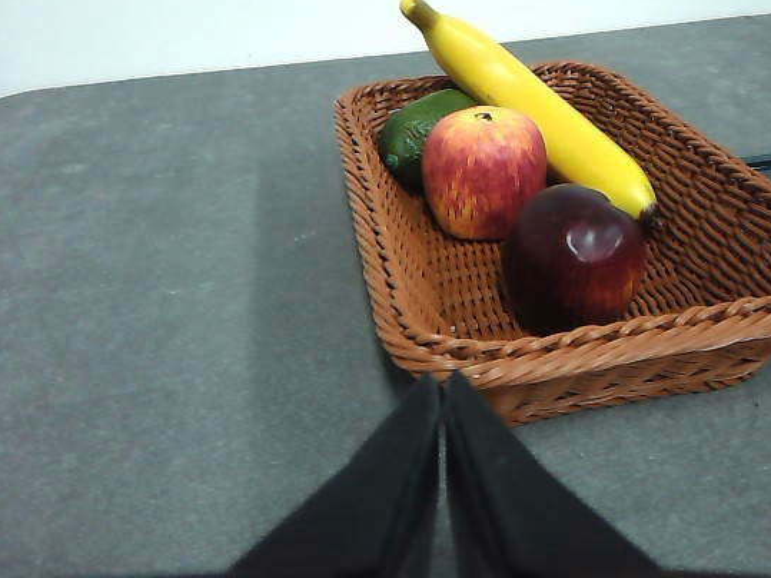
If the arm reached for the image centre instead of the wicker basket at (751, 269), which way would it be off from the wicker basket at (751, 269), right or left?
left

If we cropped this photo down to only its left half, would the part of the wicker basket at (751, 269) still be in it?
no

